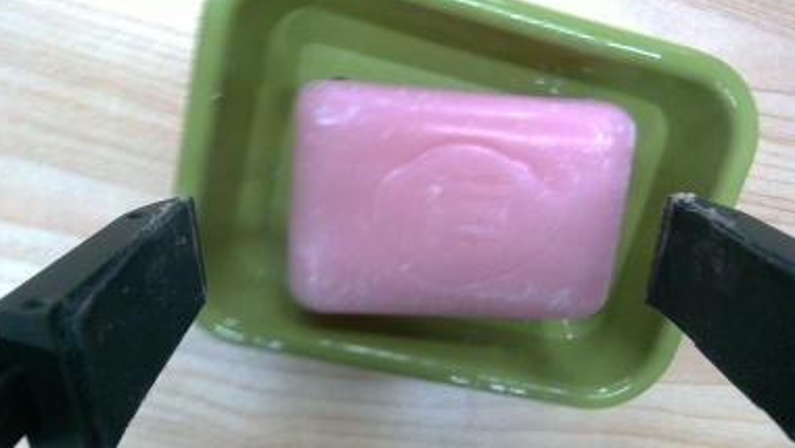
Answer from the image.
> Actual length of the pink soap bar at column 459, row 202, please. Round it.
7 cm
